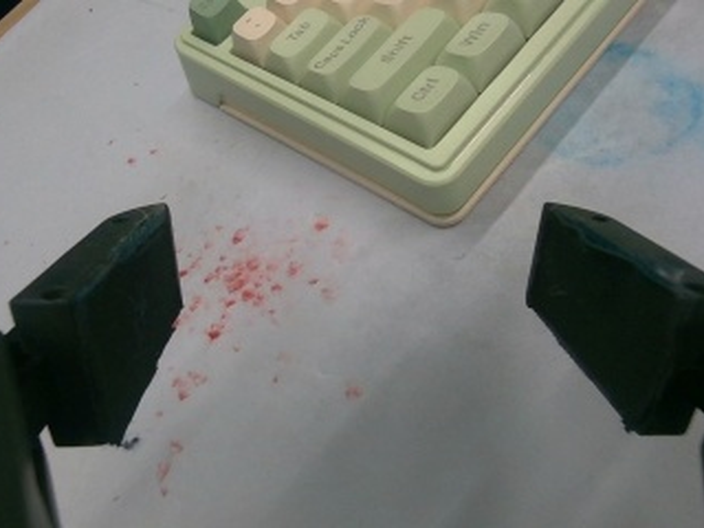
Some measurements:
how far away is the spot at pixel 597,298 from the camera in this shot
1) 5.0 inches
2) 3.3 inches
2

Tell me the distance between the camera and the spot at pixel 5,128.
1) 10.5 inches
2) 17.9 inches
1

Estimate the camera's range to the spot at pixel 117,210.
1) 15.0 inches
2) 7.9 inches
2

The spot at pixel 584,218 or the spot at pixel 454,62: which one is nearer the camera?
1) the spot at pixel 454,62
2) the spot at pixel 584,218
2

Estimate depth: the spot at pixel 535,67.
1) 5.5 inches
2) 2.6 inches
1

